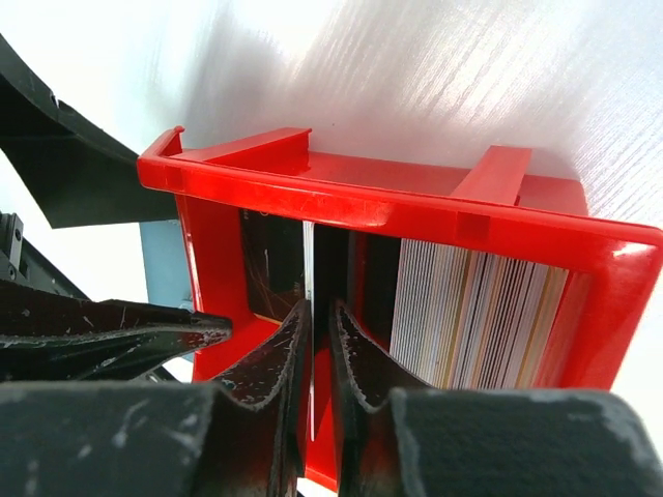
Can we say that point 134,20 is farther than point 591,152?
Yes

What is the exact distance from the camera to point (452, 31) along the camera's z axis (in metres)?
0.143

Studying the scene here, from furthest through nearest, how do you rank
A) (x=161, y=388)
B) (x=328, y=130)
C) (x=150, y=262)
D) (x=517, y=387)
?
(x=150, y=262) > (x=328, y=130) > (x=517, y=387) > (x=161, y=388)

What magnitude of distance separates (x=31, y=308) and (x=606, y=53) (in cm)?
18.9

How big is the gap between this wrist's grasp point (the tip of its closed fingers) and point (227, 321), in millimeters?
52

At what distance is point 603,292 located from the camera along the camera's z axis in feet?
0.263

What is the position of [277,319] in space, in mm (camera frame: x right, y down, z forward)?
(-29, 36, 216)

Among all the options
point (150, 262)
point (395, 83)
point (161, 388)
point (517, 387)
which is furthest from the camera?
point (150, 262)

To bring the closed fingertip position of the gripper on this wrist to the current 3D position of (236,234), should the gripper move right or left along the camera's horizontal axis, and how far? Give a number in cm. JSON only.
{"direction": "left", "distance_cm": 4.3}

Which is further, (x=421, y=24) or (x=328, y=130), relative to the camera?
(x=328, y=130)

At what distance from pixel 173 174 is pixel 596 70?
0.451ft

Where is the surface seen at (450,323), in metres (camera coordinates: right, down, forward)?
(0.039, 0.024, 0.135)

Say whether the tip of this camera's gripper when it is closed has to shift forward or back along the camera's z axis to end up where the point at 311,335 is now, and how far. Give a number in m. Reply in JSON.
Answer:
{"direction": "back", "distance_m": 0.026}

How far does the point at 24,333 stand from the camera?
0.110 metres

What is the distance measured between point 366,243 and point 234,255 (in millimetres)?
75

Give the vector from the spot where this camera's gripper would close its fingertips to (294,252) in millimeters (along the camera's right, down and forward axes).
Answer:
(-14, -20, 43)

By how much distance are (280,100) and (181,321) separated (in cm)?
10.6

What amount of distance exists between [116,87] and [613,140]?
244 mm

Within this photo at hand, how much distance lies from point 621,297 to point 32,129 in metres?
0.202

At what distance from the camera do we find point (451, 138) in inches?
6.18

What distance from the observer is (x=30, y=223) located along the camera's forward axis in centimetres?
33.7

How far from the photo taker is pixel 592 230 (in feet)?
0.253

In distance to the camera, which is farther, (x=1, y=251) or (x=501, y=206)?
(x=1, y=251)

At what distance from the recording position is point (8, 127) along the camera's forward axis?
0.157 meters

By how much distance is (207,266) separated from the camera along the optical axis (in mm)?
191

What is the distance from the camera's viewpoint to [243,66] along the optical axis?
187mm

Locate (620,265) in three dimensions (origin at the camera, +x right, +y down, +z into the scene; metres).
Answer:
(0.055, 0.003, 0.077)
